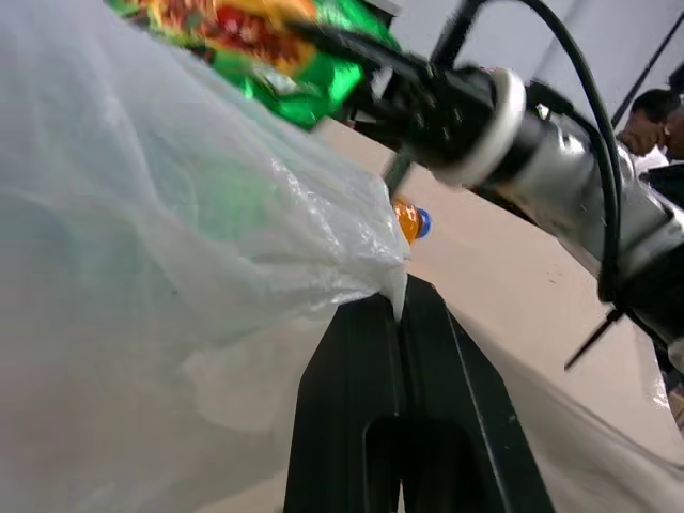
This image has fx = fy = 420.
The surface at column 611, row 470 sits 0.241 metres from the camera.
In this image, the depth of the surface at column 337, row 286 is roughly 0.087 metres.
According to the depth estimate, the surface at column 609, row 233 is 0.220 metres from the camera.
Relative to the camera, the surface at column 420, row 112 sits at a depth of 0.199 metres.
